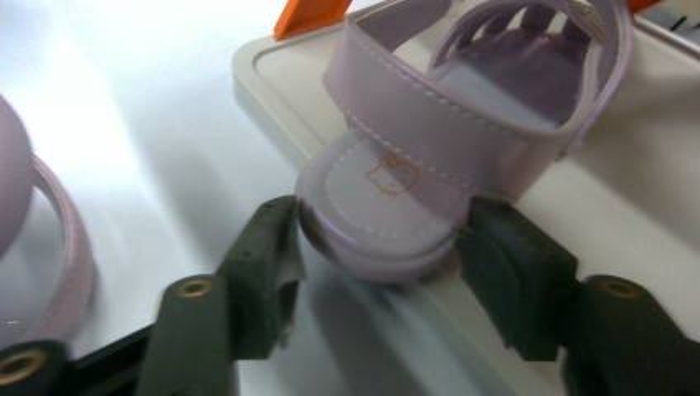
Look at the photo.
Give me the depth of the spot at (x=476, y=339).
4.1 inches.
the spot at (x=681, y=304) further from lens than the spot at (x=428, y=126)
Yes.
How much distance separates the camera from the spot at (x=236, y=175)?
5.5 inches.
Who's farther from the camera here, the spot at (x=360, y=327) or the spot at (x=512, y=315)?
The spot at (x=360, y=327).
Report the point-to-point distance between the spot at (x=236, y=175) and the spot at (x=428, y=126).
3.4 inches.
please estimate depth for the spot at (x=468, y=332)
4.2 inches.
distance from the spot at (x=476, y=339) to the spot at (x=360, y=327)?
1.4 inches.
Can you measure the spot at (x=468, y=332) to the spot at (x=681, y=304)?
3.1 inches.
